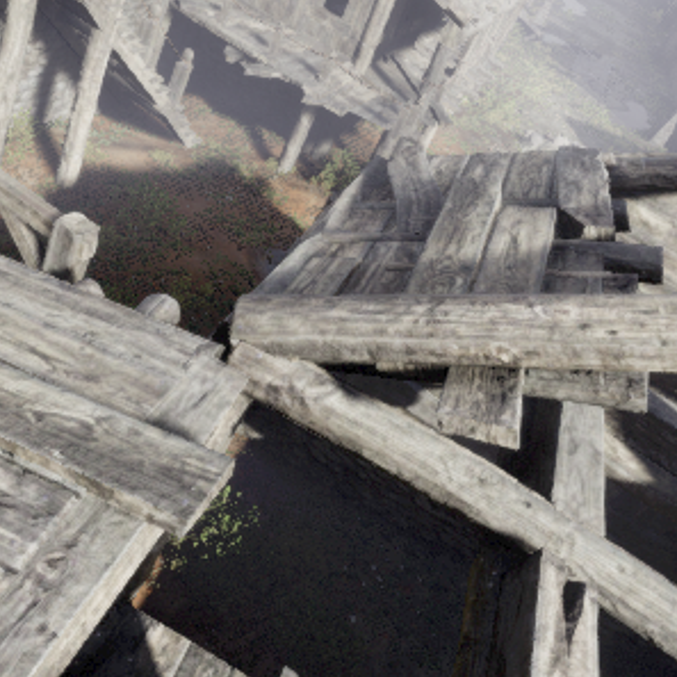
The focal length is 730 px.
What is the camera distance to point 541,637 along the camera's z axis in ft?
13.5

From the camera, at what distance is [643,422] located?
669 centimetres

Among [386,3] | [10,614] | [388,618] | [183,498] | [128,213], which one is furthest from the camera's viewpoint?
[386,3]

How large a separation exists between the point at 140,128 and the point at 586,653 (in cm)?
1742

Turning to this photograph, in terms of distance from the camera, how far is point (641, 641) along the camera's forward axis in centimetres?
1181

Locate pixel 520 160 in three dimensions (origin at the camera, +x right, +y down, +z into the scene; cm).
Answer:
(193, -193, 817)

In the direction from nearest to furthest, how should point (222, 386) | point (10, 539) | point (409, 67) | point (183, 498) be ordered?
point (10, 539) → point (183, 498) → point (222, 386) → point (409, 67)

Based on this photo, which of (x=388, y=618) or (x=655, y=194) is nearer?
(x=655, y=194)

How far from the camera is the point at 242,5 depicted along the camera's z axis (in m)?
20.0

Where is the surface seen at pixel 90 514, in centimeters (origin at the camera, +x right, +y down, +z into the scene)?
(-121, 85, 342)

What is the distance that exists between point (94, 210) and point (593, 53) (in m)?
38.5

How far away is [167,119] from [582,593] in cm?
1523

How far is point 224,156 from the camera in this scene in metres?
19.2

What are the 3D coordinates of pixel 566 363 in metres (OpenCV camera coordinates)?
(1.25, 0.14, 4.26)

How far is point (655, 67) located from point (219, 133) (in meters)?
39.4

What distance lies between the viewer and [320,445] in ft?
38.2

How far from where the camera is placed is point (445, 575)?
457 inches

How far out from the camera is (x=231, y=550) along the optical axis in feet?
31.5

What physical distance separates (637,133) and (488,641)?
37.4 meters

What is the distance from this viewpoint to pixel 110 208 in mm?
14801

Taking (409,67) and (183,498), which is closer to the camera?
(183,498)

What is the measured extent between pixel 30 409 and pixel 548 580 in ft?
10.2

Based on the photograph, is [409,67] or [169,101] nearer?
[169,101]
